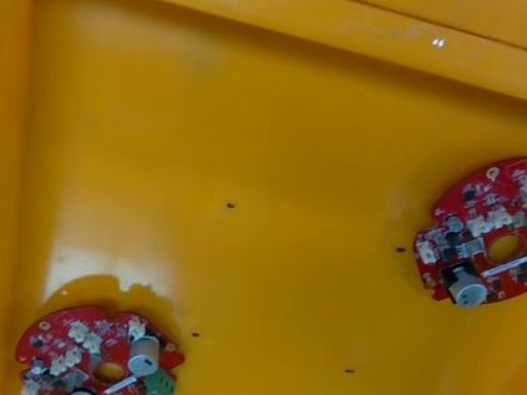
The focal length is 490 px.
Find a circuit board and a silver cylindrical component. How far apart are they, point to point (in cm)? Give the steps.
Circuit board: at (521, 207), depth ≈ 24.0 cm
Silver cylindrical component: at (145, 354), depth ≈ 25.8 cm
Offset in the image plane ≈ 20.5 cm
Depth offset = 25.8 - 24.0 = 1.8 cm
Total distance = sqrt(offset in the image plane^2 + depth offset^2) = sqrt(20.5^2 + 1.8^2) = 20.6 cm
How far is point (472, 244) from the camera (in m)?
0.250
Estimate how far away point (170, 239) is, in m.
0.261
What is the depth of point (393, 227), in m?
0.258
